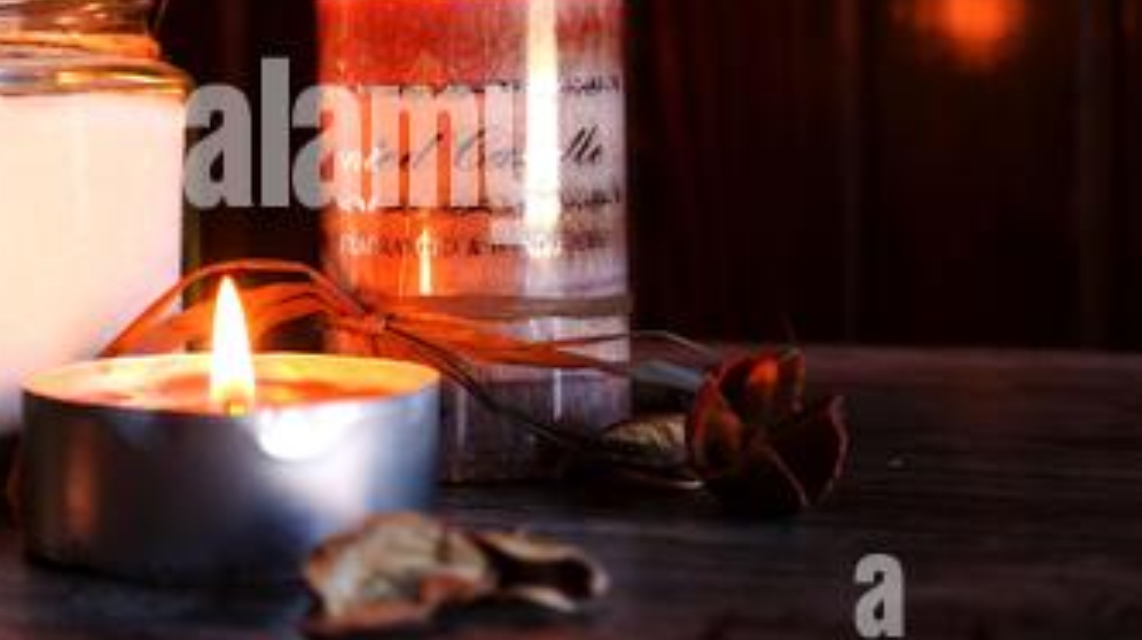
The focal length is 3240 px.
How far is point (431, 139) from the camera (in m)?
0.37
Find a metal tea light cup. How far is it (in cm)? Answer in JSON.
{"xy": [218, 469], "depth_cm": 32.4}
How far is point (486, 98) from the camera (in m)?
0.37
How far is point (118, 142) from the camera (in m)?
0.39
